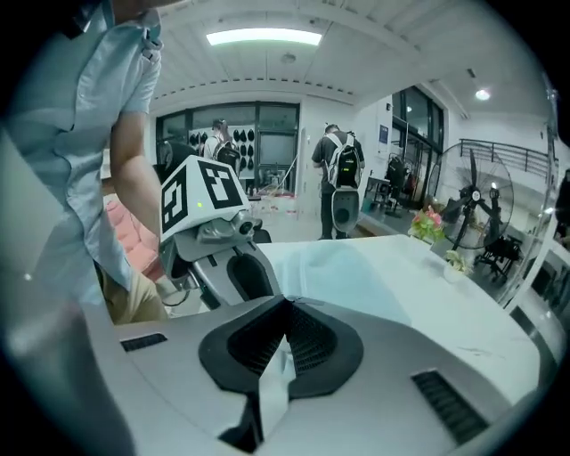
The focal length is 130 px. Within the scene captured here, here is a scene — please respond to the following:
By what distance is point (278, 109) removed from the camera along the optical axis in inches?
94.62

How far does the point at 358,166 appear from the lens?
1247mm

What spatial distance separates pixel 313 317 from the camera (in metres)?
0.075

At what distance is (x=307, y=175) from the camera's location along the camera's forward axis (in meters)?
2.400

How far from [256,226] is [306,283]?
1.164 feet

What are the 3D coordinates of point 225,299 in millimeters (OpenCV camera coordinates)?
(-52, 60, 104)

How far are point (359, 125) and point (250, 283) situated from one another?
3.674 meters

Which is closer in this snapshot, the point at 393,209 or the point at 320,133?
the point at 320,133

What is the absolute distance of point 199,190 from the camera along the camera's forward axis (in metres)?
0.102

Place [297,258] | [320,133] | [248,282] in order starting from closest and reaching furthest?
[248,282]
[297,258]
[320,133]

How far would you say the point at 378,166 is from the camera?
2.731 metres

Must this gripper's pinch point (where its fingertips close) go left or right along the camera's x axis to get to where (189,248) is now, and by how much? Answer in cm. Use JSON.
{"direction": "left", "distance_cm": 7.8}

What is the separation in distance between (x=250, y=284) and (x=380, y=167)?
152.98 inches

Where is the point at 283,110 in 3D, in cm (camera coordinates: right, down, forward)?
(-5.6, -268.8, 242.3)

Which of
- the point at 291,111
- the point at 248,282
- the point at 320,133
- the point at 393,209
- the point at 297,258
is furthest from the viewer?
the point at 393,209

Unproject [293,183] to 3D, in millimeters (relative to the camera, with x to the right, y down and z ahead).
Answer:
(169, -1087, 3009)

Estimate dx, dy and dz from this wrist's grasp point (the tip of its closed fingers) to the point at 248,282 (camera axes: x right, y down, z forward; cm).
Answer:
(-4.2, 1.4, 5.7)

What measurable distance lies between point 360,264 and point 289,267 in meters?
0.170

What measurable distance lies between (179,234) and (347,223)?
61.30 inches

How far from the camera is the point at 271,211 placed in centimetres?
268.7

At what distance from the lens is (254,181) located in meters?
2.922

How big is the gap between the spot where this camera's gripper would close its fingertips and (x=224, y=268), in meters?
0.058

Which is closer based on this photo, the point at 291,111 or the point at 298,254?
the point at 298,254

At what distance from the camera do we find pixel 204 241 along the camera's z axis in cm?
11.7

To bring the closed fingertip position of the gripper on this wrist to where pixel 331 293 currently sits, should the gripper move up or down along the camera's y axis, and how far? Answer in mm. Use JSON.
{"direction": "down", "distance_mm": 58}

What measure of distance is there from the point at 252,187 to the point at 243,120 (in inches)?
60.99

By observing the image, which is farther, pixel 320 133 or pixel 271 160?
pixel 271 160
